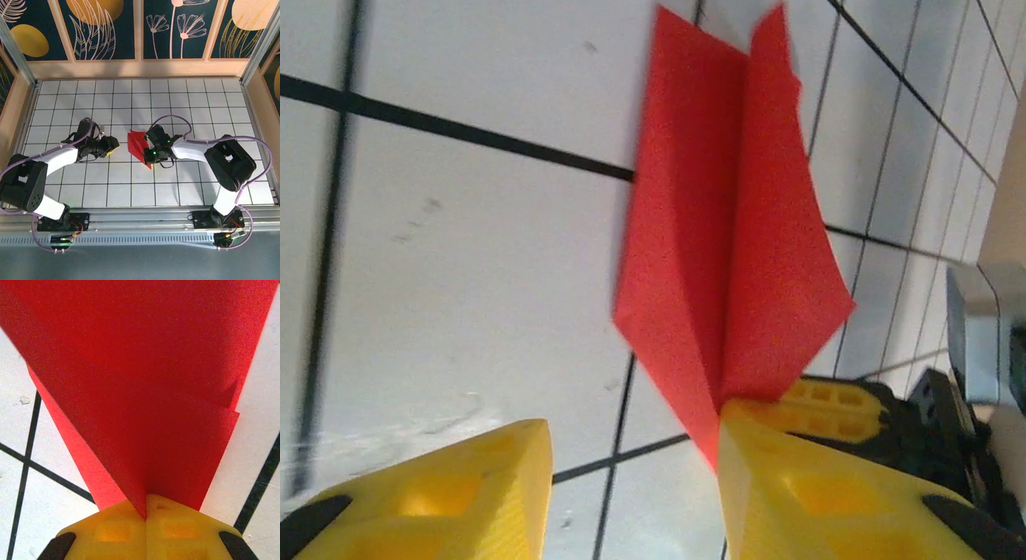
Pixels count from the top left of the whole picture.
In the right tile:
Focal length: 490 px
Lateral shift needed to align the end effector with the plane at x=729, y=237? 3.9 centimeters right.
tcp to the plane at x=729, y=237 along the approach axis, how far Still 11.2 centimeters.
